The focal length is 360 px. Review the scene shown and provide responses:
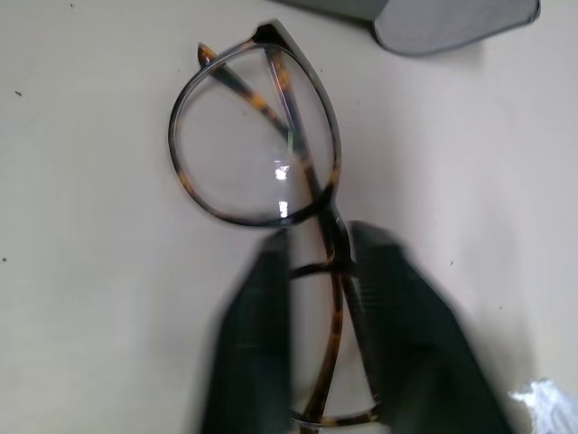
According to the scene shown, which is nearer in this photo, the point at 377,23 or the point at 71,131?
the point at 71,131

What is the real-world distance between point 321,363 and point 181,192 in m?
0.068

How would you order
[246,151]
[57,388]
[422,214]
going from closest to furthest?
[57,388] < [246,151] < [422,214]

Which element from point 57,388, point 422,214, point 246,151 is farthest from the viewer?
point 422,214

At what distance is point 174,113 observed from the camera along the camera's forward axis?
112mm

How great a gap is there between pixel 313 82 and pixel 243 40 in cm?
2.9

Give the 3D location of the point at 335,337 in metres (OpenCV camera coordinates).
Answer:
(0.016, 0.038, 0.113)

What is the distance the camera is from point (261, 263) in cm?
8.0

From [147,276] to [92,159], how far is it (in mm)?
37

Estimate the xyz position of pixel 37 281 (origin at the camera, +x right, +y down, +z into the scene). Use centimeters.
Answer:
(-6.4, 1.7, 9.2)

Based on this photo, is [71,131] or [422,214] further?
[422,214]

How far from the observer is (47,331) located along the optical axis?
0.091m

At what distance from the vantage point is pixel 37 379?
89 mm

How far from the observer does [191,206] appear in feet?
0.362

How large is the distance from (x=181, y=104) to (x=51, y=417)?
93 mm

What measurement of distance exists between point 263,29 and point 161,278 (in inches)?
3.61

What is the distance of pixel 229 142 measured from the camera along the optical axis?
4.67 inches

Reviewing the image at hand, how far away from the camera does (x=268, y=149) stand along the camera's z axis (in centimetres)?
12.4

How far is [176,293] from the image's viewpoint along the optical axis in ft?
0.339

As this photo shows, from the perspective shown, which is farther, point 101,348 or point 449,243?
point 449,243

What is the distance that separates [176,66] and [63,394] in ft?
0.325

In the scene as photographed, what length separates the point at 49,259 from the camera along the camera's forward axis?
0.093m

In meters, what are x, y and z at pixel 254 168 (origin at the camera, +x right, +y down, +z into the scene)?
(-0.011, -0.016, 0.121)
